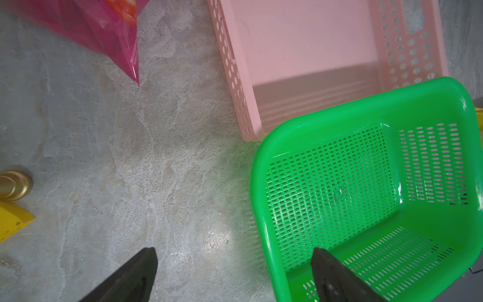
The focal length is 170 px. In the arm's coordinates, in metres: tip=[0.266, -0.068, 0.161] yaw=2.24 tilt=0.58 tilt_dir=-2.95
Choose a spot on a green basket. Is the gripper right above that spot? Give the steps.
Green basket: pixel (366, 186)
Where the gripper would land: (205, 198)
Offset right in the picture ≈ 0.293 m
Offset up in the picture ≈ 0.006 m
Picture right, in the arm's axes = (cos(yaw), sin(yaw)) = (cos(2.24), sin(2.24)) = (-0.620, 0.784)
Picture up, in the arm's axes = (-sin(yaw), cos(yaw)) = (-0.784, -0.620)
Move = offset right * picture right + offset up * picture up = 0.293 * (-0.620, 0.784) + 0.006 * (-0.784, -0.620) = (-0.186, 0.226) m
Goal = tip + move = (0.266, -0.068) + (-0.186, 0.226) = (0.080, 0.158) m
Distance to move = sqrt((-0.186)^2 + 0.226^2) = 0.293 m
Lined up (within 0.02 m)? 0.293 >= 0.02, so no
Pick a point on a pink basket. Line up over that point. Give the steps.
Pink basket: pixel (311, 55)
Where the gripper would land: (205, 198)
Offset right in the picture ≈ 0.173 m
Offset up in the picture ≈ 0.216 m
Picture right, in the arm's axes = (cos(yaw), sin(yaw)) = (cos(2.24), sin(2.24)) = (-0.620, 0.784)
Picture up, in the arm's axes = (-sin(yaw), cos(yaw)) = (-0.784, -0.620)
Move = offset right * picture right + offset up * picture up = 0.173 * (-0.620, 0.784) + 0.216 * (-0.784, -0.620) = (-0.277, 0.002) m
Goal = tip + move = (0.266, -0.068) + (-0.277, 0.002) = (-0.011, -0.066) m
Distance to move = sqrt((-0.277)^2 + 0.002^2) = 0.277 m
Lined up already (within 0.02 m)? 0.277 >= 0.02, so no
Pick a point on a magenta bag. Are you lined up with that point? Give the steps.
Magenta bag: pixel (98, 23)
Where the gripper would land: (205, 198)
Offset right in the picture ≈ -0.094 m
Offset up in the picture ≈ 0.150 m
Picture right, in the arm's axes = (cos(yaw), sin(yaw)) = (cos(2.24), sin(2.24)) = (-0.620, 0.784)
Picture up, in the arm's axes = (-sin(yaw), cos(yaw)) = (-0.784, -0.620)
Move = offset right * picture right + offset up * picture up = -0.094 * (-0.620, 0.784) + 0.150 * (-0.784, -0.620) = (-0.059, -0.167) m
Goal = tip + move = (0.266, -0.068) + (-0.059, -0.167) = (0.207, -0.235) m
Distance to move = sqrt((-0.059)^2 + (-0.167)^2) = 0.177 m
Lined up (within 0.02 m)? 0.177 >= 0.02, so no
